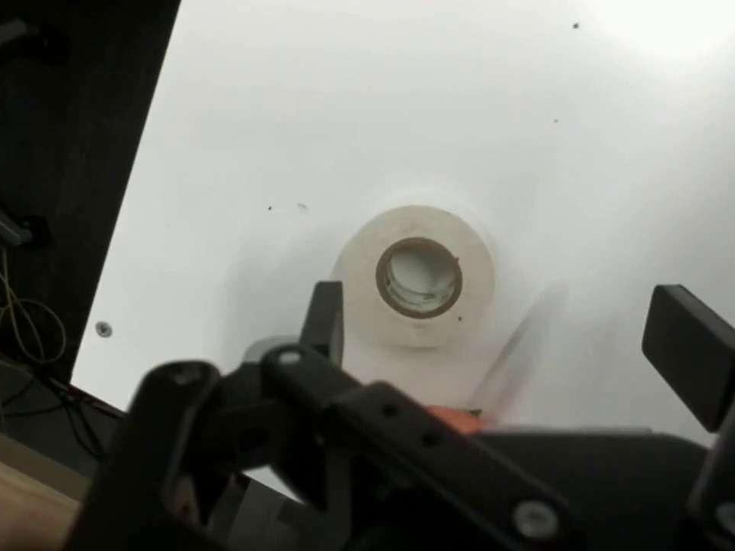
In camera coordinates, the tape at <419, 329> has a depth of 8.1 inches.
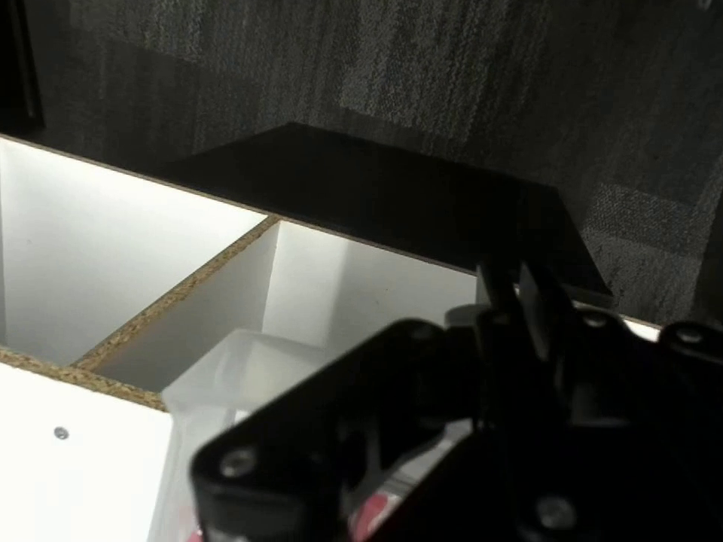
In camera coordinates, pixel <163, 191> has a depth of 22.9 inches.
